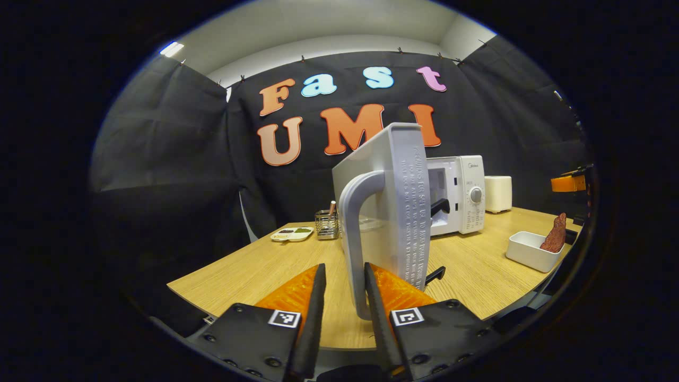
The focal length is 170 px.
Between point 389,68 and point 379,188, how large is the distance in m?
1.223

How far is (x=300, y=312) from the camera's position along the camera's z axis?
0.228ft

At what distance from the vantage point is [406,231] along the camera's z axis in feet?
0.377

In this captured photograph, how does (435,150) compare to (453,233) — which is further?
(435,150)

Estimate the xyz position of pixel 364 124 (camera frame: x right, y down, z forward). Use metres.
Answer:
(0.147, -0.442, 0.880)

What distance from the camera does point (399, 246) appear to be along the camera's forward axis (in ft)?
0.377

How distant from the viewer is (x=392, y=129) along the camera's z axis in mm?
112

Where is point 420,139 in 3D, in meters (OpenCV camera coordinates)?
(0.062, -0.047, 0.112)

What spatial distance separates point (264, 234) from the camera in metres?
1.093

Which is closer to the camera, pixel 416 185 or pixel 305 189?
pixel 416 185

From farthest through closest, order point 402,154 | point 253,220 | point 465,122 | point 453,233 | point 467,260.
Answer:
point 253,220 → point 465,122 → point 453,233 → point 467,260 → point 402,154

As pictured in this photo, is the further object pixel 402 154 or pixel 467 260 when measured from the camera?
pixel 467 260

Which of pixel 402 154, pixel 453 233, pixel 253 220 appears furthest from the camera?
pixel 253 220

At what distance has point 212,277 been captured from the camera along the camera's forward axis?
28.3 centimetres

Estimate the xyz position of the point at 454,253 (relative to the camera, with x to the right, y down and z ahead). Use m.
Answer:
(0.267, 0.157, 0.302)

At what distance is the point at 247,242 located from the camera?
1.009 meters

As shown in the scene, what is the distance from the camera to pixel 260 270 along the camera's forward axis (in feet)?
1.180

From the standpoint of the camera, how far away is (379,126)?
2.861 feet

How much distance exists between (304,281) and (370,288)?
1.90 inches

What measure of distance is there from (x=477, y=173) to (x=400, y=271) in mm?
411

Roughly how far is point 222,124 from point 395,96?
3.865 feet

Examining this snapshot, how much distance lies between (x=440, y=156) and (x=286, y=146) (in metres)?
0.915

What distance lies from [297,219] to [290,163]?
404mm
